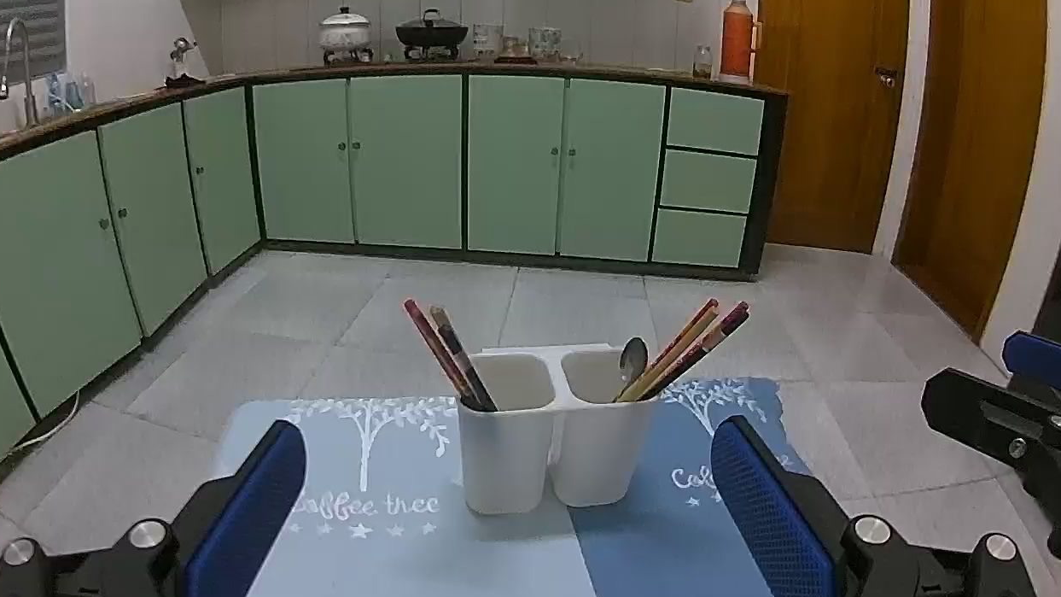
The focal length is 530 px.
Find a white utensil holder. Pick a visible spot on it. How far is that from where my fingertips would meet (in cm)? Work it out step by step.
Where the fingertips would meet: pixel (507, 410), depth ≈ 13.1 cm
White utensil holder: pixel (557, 418), depth ≈ 35.9 cm
Ahead = object depth - fingertip depth = 35.9 - 13.1 = 22.8 cm
Right of the fingertips ≈ 3.5 cm
Down from the fingertips ≈ 6.7 cm
Straight-line distance = √(ahead² + right² + down²) = √(22.8² + 3.5² + 6.7²) = 24.0 cm
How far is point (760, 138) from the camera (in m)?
1.74
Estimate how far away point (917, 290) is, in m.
1.98
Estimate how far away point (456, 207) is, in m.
2.02
